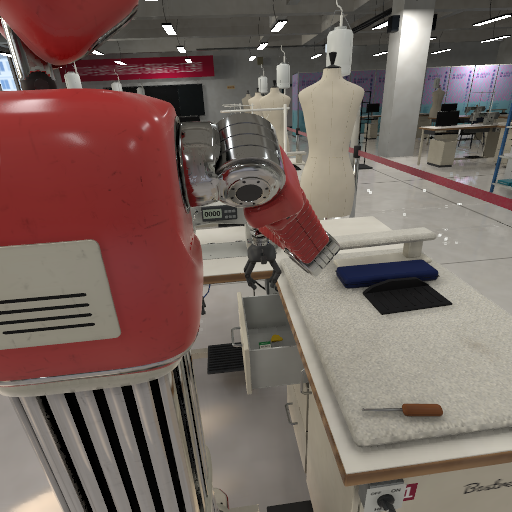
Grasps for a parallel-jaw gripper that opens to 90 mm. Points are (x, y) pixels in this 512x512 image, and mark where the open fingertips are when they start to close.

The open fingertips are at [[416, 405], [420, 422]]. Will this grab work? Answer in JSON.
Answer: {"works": true}

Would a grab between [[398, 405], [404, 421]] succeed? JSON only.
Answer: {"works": true}

